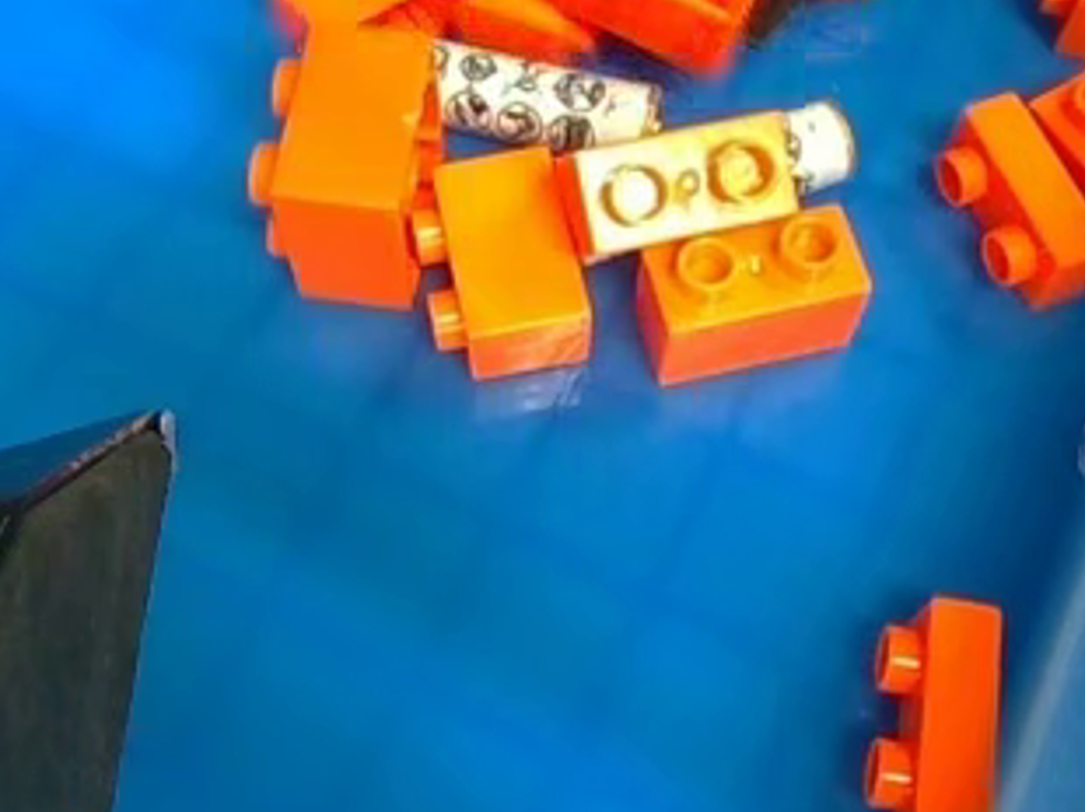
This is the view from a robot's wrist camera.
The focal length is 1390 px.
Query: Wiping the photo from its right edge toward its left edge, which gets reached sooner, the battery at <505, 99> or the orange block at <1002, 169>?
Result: the orange block
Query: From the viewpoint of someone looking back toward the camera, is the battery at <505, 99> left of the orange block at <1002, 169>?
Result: no
